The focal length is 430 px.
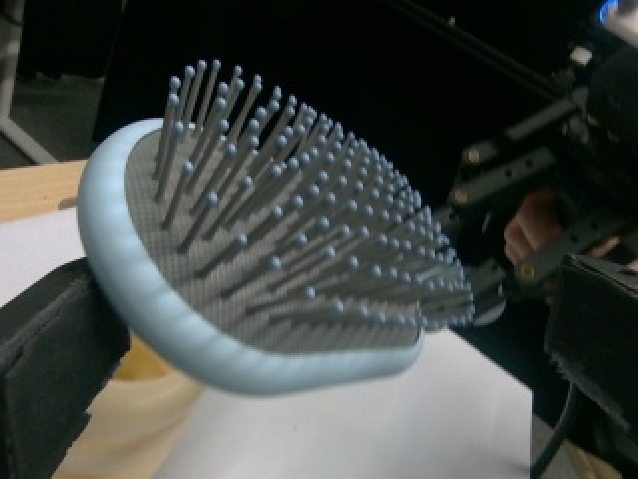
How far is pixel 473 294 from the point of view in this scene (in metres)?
0.166

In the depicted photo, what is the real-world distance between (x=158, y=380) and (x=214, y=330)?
5.68 inches

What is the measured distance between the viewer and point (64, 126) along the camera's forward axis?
172.2 centimetres

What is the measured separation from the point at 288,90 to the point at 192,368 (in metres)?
1.427

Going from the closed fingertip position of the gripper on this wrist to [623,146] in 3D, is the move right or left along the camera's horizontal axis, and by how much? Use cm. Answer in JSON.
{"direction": "right", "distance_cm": 11.0}

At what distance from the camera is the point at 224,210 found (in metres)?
0.083

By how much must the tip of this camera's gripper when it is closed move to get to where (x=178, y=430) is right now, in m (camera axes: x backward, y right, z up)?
(-0.119, -0.081, -0.097)

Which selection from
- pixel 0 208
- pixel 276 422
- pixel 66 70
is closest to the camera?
pixel 276 422

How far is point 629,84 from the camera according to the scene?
0.145 m

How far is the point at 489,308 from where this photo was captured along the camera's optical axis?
6.82 inches

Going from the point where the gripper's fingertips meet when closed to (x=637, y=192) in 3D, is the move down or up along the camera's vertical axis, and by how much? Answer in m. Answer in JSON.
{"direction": "up", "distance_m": 0.025}

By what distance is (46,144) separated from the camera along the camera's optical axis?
62.14 inches

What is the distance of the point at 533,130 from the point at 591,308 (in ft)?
0.418

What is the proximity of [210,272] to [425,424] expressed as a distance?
39.9cm

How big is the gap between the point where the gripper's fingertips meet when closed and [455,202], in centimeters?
9.5

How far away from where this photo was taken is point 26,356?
0.056 m

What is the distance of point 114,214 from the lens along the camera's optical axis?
7.3 cm

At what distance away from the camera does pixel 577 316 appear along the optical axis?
84mm

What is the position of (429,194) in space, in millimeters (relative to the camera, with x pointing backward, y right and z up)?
(-1317, 331, 135)

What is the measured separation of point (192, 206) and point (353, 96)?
51.90 inches

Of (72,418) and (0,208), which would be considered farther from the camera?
(0,208)

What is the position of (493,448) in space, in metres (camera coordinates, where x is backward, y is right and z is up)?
(-0.436, 0.173, -0.207)

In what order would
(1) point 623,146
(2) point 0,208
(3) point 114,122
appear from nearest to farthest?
(1) point 623,146, (2) point 0,208, (3) point 114,122

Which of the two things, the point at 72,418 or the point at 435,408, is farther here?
the point at 435,408

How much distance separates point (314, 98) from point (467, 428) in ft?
3.754

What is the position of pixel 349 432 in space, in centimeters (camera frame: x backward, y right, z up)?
(-36.2, 2.6, -16.1)

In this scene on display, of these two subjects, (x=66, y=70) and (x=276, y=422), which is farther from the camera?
(x=66, y=70)
